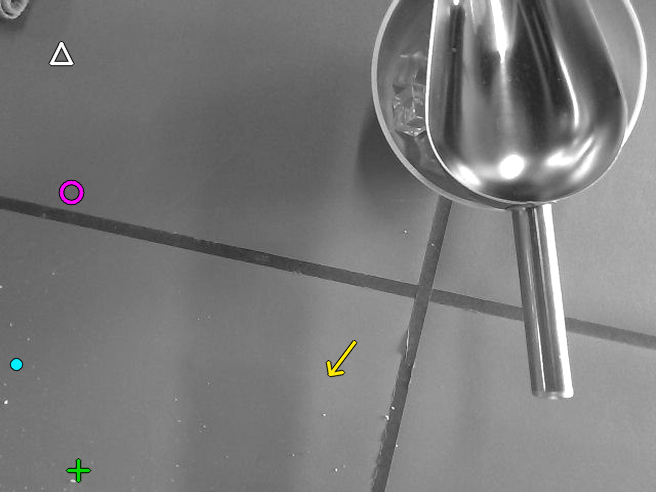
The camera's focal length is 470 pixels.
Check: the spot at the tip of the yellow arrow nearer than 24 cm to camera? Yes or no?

no

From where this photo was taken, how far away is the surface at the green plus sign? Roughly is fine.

37 cm or so.

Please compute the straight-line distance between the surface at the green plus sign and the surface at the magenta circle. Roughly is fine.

I'd say 21 cm.

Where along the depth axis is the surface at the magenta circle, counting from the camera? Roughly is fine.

The depth is 35 cm.

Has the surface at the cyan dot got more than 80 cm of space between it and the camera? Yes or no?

no

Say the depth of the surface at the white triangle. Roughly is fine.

That's 35 cm.

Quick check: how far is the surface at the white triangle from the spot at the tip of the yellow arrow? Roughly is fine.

Just about 31 cm.

